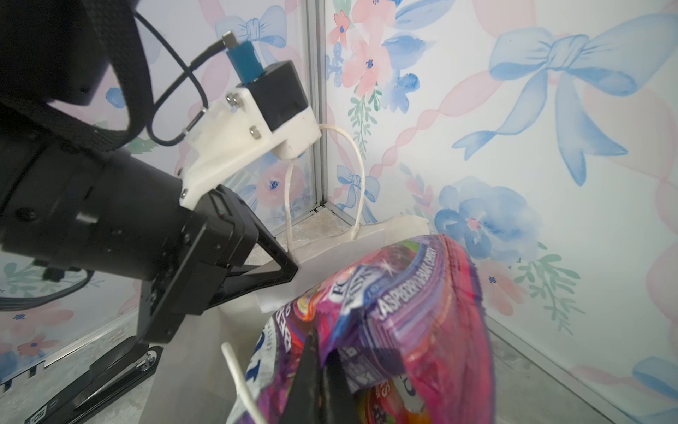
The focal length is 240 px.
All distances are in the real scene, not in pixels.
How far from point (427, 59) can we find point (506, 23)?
0.330 feet

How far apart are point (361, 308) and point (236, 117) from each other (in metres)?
0.112

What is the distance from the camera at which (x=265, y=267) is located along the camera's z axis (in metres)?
0.195

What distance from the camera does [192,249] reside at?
0.107 meters

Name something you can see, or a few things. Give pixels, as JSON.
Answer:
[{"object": "pink-purple packet", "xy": [414, 312]}]

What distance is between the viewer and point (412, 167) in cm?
45.5

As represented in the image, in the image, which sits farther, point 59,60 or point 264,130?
point 264,130

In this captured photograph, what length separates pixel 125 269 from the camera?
0.117 metres

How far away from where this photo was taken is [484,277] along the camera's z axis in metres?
0.422

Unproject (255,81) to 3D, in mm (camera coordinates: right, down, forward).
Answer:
(-34, -63, 123)

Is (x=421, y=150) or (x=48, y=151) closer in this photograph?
(x=48, y=151)

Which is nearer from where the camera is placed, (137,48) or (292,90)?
(137,48)

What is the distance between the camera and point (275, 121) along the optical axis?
5.26 inches

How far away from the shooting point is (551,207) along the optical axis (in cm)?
31.3

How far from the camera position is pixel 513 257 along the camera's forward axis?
372 mm

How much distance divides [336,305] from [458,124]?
15.09 inches

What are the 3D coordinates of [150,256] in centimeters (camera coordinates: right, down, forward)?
(-8.6, 2.1, 12.0)

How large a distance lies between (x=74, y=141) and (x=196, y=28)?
381 millimetres
